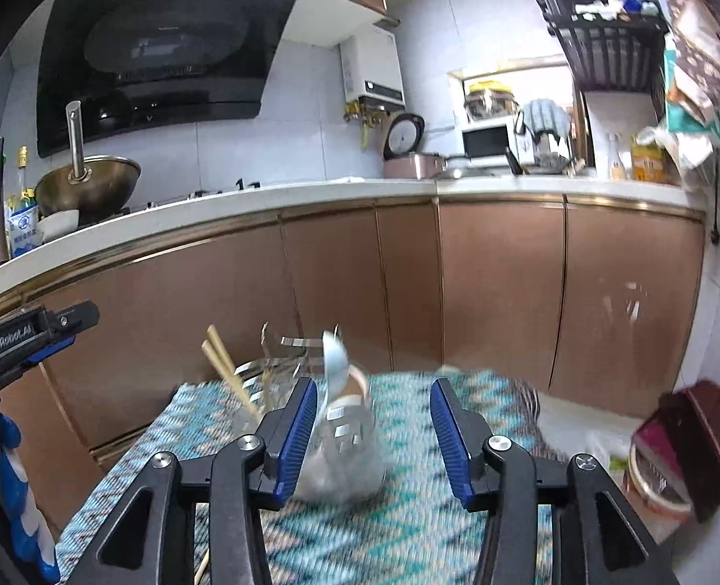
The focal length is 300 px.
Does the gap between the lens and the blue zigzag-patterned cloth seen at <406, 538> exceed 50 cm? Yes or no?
No

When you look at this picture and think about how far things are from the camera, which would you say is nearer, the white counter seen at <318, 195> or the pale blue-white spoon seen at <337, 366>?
The pale blue-white spoon

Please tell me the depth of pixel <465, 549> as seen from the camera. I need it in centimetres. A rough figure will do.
18 cm

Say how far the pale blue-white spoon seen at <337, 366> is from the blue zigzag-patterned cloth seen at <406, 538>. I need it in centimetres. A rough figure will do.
18 cm

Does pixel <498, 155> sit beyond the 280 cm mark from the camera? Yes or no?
No

